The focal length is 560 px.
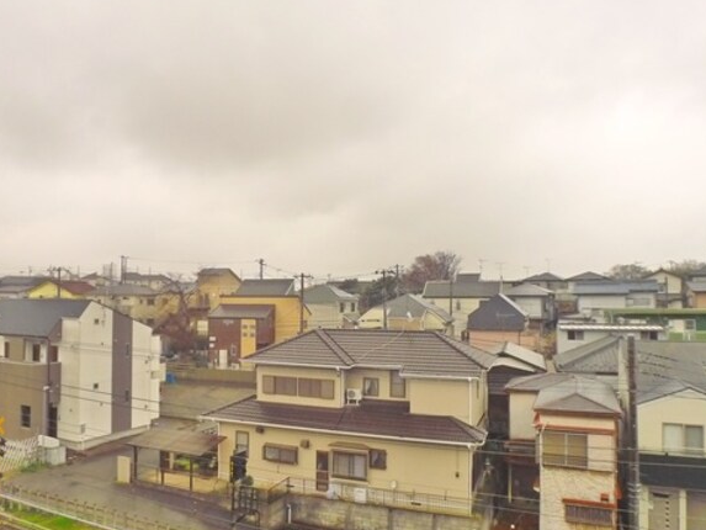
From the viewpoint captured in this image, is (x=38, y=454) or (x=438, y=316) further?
(x=438, y=316)

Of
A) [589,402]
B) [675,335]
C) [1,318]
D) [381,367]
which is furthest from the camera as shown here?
[675,335]

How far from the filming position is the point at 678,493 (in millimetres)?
22009

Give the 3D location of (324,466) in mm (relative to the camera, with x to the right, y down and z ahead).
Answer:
(-1278, 8578, 23860)

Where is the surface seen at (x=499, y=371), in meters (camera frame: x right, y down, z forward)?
(7.68, 5.71, 30.89)

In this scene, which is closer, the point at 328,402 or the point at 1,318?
the point at 328,402

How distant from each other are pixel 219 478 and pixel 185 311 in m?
37.0

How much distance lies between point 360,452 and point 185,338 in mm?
39477

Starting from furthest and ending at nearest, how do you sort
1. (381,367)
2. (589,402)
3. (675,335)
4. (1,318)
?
(675,335) > (1,318) > (381,367) > (589,402)

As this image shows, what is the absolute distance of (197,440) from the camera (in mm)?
26127

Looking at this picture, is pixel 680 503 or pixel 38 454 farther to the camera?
pixel 38 454

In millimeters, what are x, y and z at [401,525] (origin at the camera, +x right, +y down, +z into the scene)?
(1758, 10004, 21844)

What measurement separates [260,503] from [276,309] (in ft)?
107

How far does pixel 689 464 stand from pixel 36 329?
32.8m

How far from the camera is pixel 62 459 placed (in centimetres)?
2841

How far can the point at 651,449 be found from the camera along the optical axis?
877 inches

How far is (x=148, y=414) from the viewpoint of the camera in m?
36.6

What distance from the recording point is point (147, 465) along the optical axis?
2788cm

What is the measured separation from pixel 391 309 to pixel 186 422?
2321 cm

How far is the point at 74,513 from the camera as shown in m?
21.4

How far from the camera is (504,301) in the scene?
2179 inches

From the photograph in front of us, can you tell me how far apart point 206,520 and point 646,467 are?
16730mm

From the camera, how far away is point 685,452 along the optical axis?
860 inches
